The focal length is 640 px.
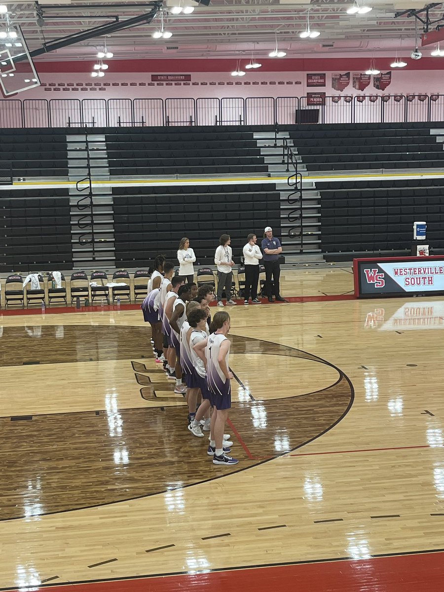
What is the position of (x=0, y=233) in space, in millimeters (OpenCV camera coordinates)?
(-6342, -1789, 18391)

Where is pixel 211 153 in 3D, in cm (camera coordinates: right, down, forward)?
(-33, -463, 2078)

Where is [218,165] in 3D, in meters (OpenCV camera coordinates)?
(-0.10, -4.16, 20.45)

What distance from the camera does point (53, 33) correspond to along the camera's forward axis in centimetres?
2056

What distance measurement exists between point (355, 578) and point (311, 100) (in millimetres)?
22879

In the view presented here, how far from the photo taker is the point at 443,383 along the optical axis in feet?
25.9

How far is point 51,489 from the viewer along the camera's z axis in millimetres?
5223

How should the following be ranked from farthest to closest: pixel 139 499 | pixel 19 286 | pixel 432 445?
pixel 19 286
pixel 432 445
pixel 139 499

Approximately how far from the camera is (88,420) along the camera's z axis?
686cm

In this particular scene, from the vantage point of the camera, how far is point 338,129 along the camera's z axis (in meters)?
22.0

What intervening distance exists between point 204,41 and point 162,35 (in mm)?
6374

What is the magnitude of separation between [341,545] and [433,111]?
955 inches

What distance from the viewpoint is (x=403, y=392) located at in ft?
24.8

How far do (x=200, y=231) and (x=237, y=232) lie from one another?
1.11m

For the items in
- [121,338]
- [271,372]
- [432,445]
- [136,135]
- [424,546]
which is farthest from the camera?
[136,135]

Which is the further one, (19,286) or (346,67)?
(346,67)

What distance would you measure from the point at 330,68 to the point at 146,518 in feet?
76.8

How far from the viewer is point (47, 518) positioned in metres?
4.74

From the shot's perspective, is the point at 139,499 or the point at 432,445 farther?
the point at 432,445

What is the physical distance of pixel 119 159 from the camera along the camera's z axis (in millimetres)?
20312

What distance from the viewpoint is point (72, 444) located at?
623 centimetres

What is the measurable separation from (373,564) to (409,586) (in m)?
0.29

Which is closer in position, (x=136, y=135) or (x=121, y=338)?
(x=121, y=338)
